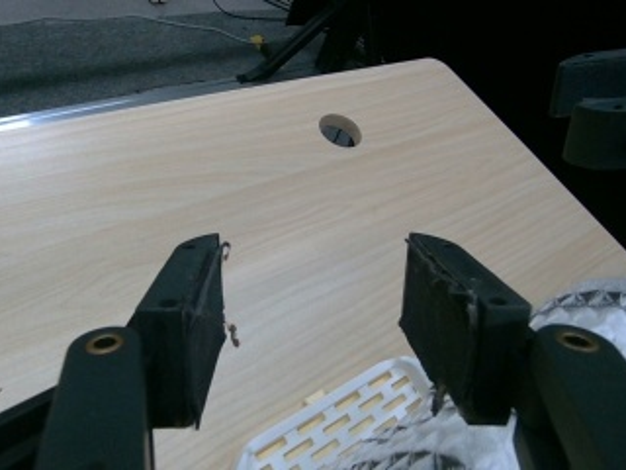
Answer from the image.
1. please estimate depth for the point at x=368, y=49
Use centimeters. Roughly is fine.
It's about 141 cm away.
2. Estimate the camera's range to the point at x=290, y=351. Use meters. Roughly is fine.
0.31 m or so.
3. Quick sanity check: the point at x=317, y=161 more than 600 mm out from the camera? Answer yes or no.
no
